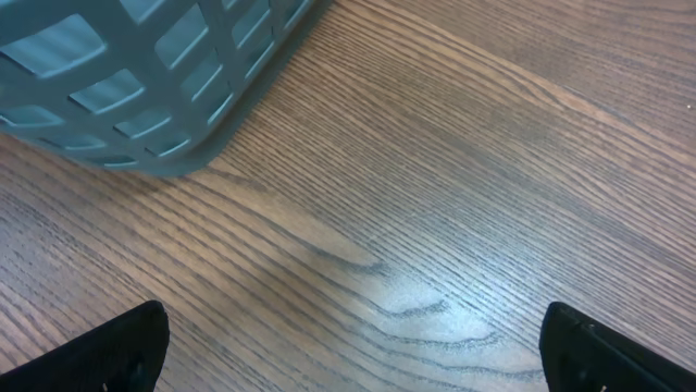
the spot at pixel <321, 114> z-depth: 22.3 cm
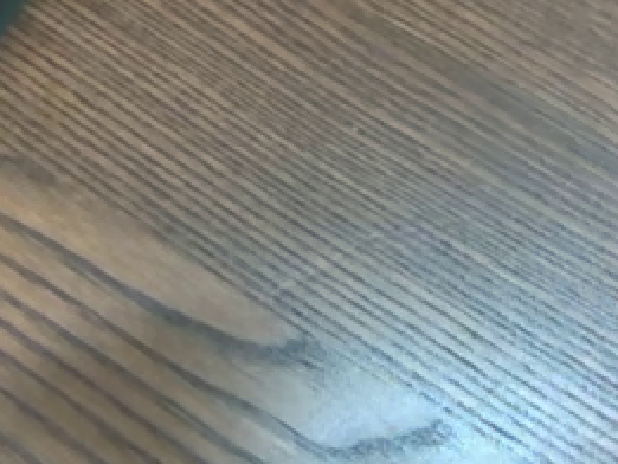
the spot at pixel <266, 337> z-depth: 19.5 cm
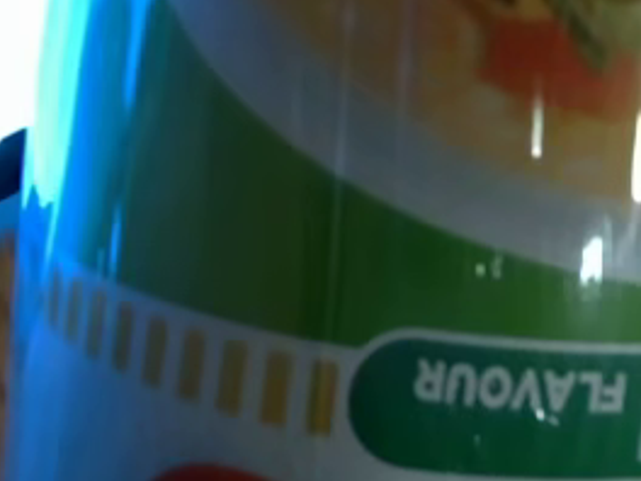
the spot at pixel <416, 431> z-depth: 5.1 cm
